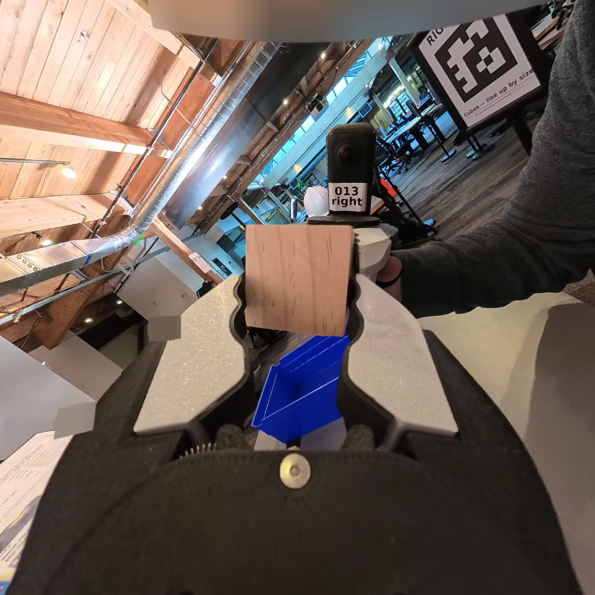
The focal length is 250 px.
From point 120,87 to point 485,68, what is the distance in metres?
3.79

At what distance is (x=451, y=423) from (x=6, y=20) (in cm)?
334.8

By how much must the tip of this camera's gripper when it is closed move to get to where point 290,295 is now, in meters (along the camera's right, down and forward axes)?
(-0.003, 0.010, -0.022)

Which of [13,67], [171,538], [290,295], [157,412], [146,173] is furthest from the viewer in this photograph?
[146,173]

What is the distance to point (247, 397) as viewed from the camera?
72mm

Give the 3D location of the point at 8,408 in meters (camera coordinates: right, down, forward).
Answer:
(-3.718, 1.431, 3.215)

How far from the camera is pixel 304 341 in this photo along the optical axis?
294.2 cm

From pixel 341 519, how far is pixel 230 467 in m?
0.02

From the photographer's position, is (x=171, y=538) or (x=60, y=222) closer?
(x=171, y=538)

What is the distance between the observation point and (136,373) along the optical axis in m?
0.07

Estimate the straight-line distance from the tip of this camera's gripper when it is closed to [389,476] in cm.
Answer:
10.6

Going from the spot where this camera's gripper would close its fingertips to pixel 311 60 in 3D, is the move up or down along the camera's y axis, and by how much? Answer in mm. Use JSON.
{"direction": "up", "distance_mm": 3243}

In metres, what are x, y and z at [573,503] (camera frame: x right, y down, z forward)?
(0.266, 0.198, 0.240)

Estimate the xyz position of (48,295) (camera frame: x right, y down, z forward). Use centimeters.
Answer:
(-438.0, -3.5, 439.6)

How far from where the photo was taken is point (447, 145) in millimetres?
4589

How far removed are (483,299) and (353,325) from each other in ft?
1.02

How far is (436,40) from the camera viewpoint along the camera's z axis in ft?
2.09

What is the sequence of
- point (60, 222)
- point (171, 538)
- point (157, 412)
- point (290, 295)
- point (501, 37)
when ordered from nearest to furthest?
1. point (171, 538)
2. point (157, 412)
3. point (290, 295)
4. point (501, 37)
5. point (60, 222)

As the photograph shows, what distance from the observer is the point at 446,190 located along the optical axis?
3.23 metres

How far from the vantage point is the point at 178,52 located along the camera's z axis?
2561 mm

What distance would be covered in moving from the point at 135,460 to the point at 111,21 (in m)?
3.73

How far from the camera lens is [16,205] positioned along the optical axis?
2872mm

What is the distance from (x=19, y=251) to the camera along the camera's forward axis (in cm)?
362.9

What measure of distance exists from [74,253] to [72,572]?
4.39 meters

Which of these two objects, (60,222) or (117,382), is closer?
(117,382)

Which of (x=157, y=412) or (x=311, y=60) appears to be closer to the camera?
(x=157, y=412)

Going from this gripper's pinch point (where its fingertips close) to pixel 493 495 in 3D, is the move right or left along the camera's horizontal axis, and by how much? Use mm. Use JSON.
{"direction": "right", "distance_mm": 39}
